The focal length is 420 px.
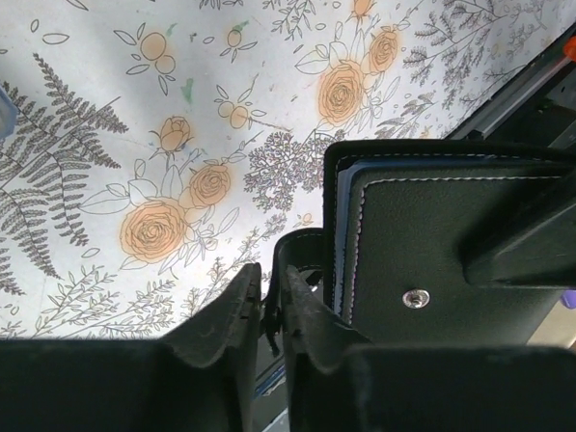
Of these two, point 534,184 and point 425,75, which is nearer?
point 534,184

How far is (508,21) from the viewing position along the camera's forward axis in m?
0.351

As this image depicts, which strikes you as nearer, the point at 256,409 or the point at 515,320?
the point at 515,320

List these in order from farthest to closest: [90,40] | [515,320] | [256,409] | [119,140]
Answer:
[256,409] → [119,140] → [90,40] → [515,320]

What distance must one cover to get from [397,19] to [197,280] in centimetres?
21.6

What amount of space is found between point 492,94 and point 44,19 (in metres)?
0.364

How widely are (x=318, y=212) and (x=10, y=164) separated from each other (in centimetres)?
20.1

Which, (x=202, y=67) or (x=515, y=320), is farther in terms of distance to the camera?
(x=202, y=67)

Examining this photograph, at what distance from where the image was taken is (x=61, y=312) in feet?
0.727

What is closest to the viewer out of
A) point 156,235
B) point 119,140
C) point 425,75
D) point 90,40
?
point 90,40

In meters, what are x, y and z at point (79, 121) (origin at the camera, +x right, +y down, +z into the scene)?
(-0.095, -0.043, 0.185)

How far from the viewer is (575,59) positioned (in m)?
0.431

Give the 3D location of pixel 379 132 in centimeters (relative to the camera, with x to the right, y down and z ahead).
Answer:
(6.9, -6.3, 31.5)

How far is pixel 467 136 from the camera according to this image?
39.2 cm

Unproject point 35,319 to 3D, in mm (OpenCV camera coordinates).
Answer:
(-135, 55, 214)

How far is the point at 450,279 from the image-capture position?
0.453 feet

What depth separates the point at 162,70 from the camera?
0.648ft

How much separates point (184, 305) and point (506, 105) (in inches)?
13.91

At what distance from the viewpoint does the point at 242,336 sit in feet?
0.285

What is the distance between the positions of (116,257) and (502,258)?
0.190m

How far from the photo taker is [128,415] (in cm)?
3.2

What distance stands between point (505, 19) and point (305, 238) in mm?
309

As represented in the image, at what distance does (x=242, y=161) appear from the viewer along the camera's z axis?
9.87 inches
